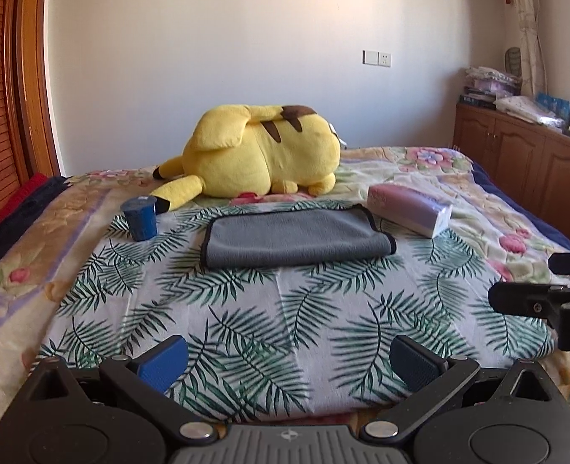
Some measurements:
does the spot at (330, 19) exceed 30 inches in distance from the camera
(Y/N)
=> Y
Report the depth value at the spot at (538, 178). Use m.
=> approx. 1.125 metres
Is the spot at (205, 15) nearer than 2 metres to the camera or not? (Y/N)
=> Y
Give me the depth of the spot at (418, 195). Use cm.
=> approx. 55.7 centimetres
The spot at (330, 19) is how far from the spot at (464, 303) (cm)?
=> approx. 167.8 centimetres
